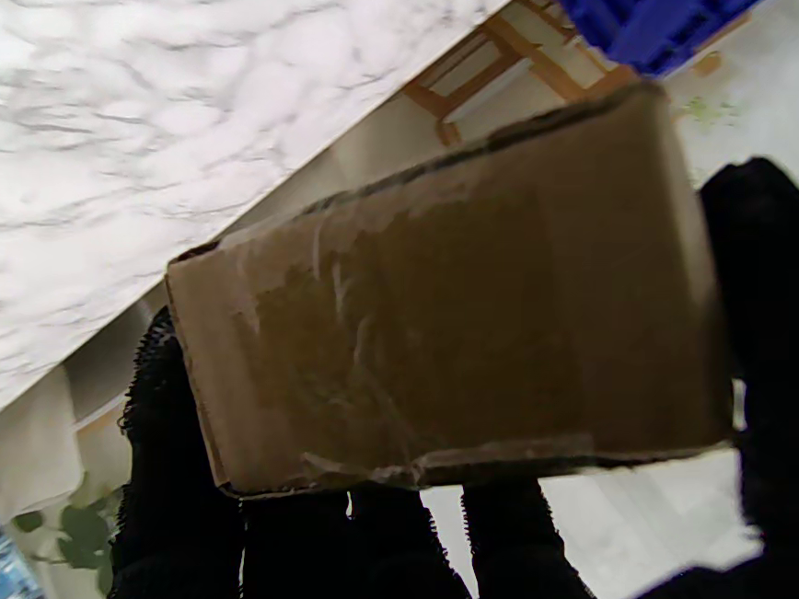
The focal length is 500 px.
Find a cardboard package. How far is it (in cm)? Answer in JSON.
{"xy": [454, 329], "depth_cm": 7.0}
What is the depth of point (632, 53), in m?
0.249
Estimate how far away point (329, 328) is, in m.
0.076
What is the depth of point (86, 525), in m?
0.601
